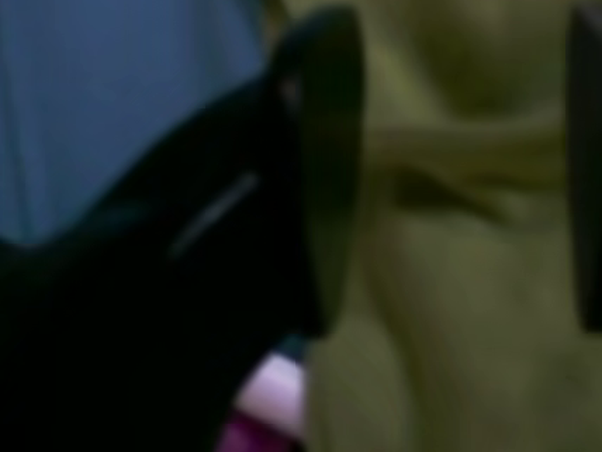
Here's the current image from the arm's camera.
The point at (518, 192) is at a depth of 195mm.
The point at (30, 92) is at a depth of 289mm.
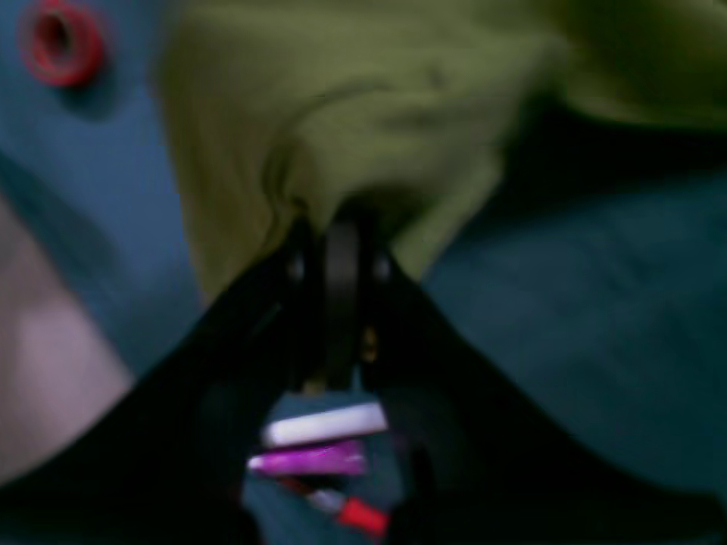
The point at (338, 483) is at a depth of 279mm.
The point at (667, 206) is at a depth of 209mm.
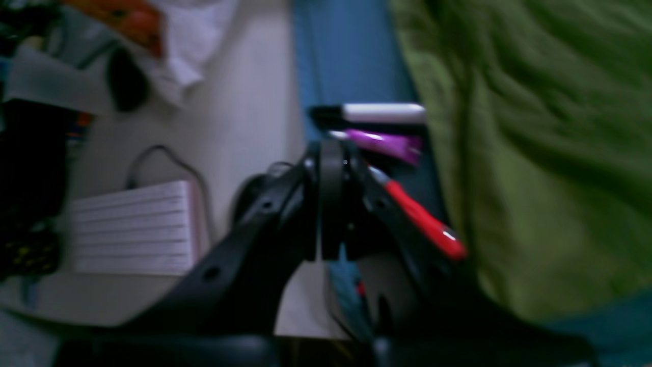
The point at (360, 123) is at a depth of 271mm.
The point at (430, 143) is at a depth of 246mm.
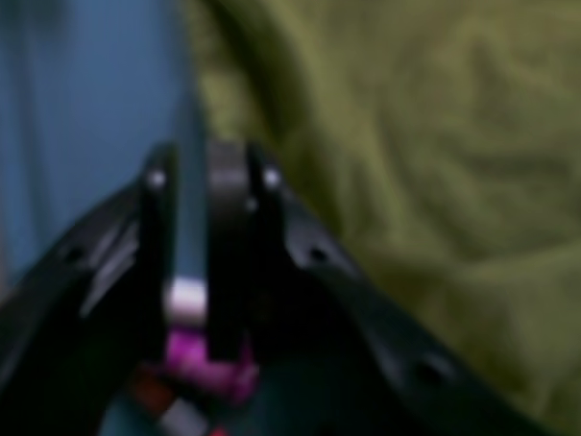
The point at (410, 31) is at a depth of 334mm.
The point at (556, 356) is at a depth of 270mm.
